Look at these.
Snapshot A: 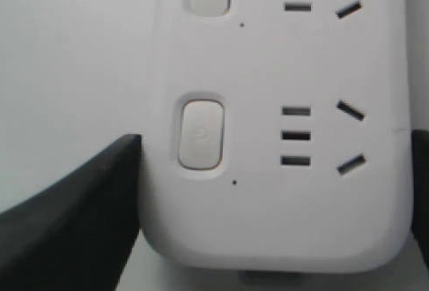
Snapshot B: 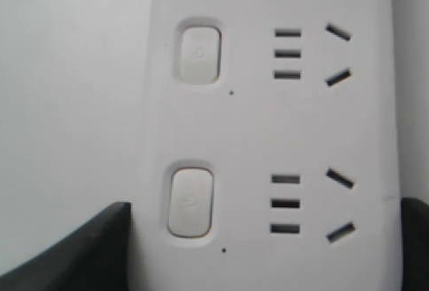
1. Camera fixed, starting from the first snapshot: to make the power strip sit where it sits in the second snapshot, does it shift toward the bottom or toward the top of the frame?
Toward the bottom.
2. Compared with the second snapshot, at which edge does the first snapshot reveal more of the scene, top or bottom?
Bottom.
